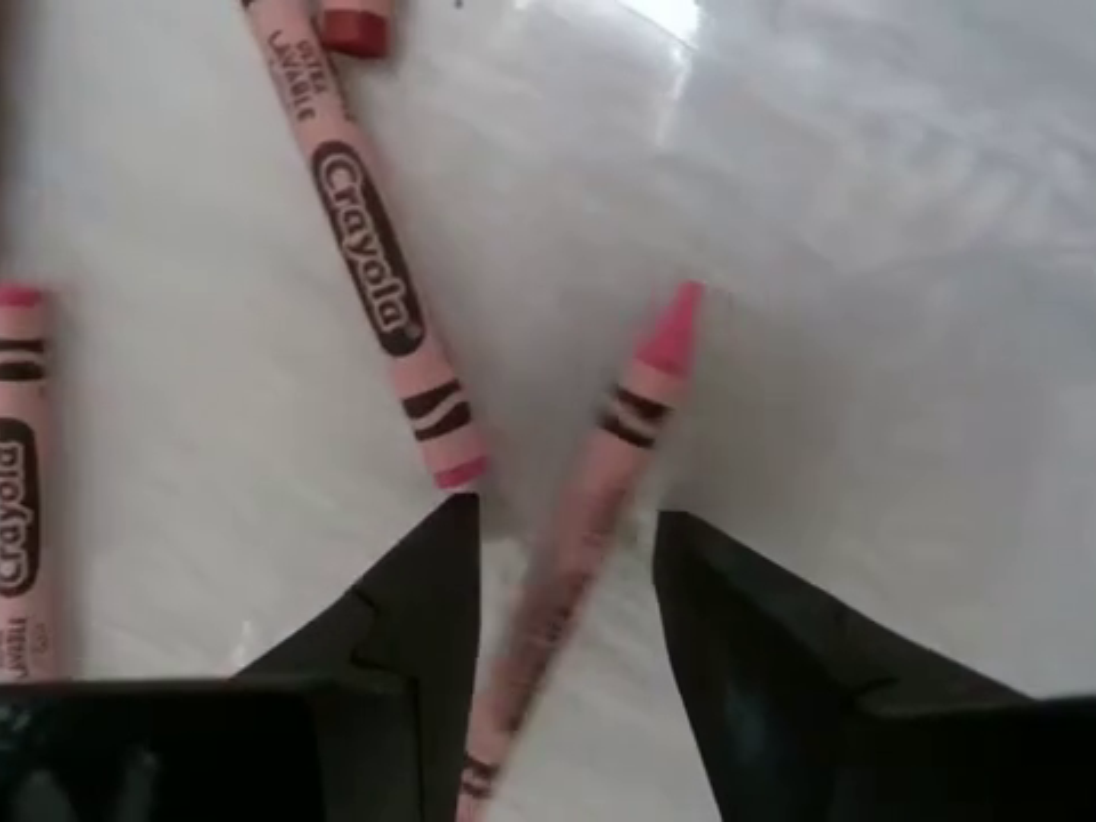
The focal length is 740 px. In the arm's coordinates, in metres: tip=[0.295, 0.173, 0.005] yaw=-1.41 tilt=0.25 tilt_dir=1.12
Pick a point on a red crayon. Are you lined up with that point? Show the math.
Red crayon: pixel (642, 400)
Spot straight below the gripper: (590, 540)
Gap right in the picture ≈ 0.008 m
Gap up in the picture ≈ 0.023 m
Picture right, in the arm's axes = (cos(yaw), sin(yaw)) = (cos(-1.41), sin(-1.41)) = (0.160, -0.987)
Picture up, in the arm's axes = (-sin(yaw), cos(yaw)) = (0.987, 0.160)
Move = gap right × picture right + gap up × picture up = 0.008 × (0.160, -0.987) + 0.023 × (0.987, 0.160) = (0.024, -0.004) m
Target = tip + move = (0.295, 0.173) + (0.024, -0.004) = (0.319, 0.169) m
Length of the move = √(0.024² + (-0.004)²) = 0.024 m
Lined up (within 0.02 m)? 0.024 ≥ 0.02, so no
